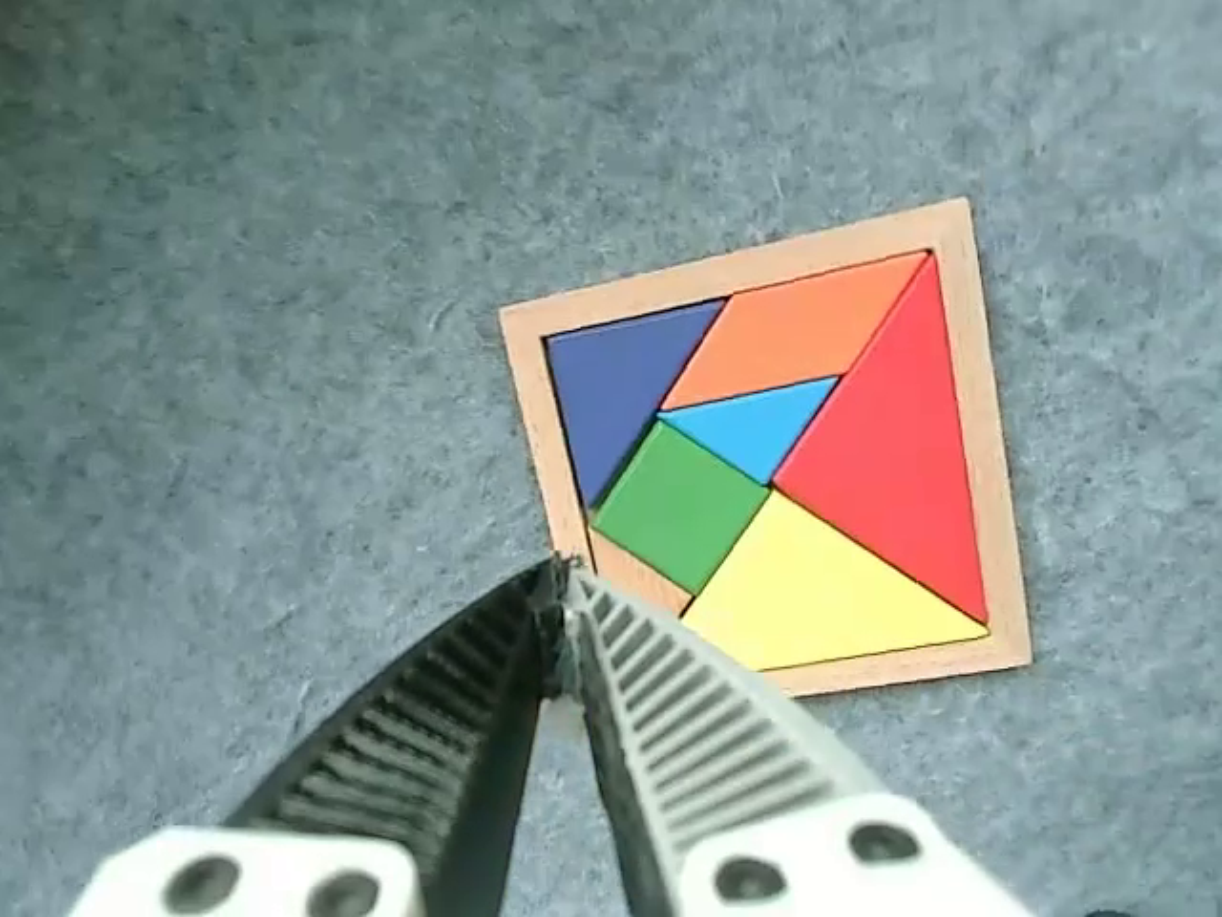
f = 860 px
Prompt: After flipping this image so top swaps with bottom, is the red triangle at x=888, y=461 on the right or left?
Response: right

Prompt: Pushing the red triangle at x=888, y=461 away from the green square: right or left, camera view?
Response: right

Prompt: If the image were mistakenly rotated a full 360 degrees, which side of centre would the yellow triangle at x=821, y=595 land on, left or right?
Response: right

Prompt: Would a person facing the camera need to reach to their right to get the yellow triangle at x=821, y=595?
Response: no

